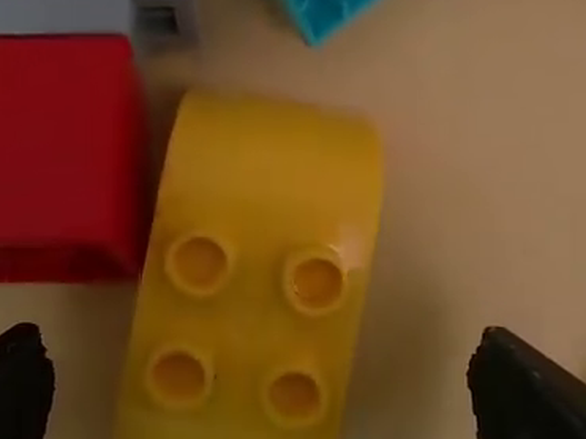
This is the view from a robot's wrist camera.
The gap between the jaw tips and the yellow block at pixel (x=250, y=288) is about 1.6 centimetres.
